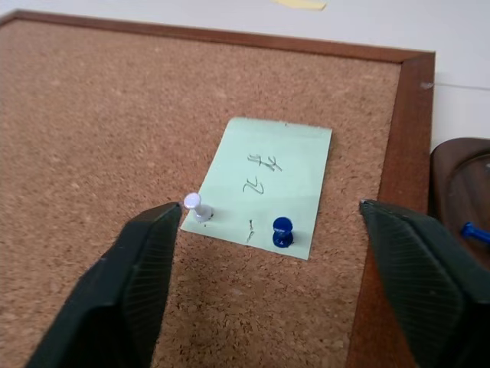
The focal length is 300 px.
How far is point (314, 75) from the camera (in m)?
0.185
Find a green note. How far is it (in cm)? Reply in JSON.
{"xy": [271, 182], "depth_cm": 13.1}
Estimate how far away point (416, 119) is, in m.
0.147
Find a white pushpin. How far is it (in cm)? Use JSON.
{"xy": [194, 205], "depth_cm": 11.3}
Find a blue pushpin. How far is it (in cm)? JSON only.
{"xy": [282, 232], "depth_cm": 10.3}
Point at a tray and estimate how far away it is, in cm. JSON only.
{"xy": [459, 180], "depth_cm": 12.6}
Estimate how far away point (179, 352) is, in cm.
9.0
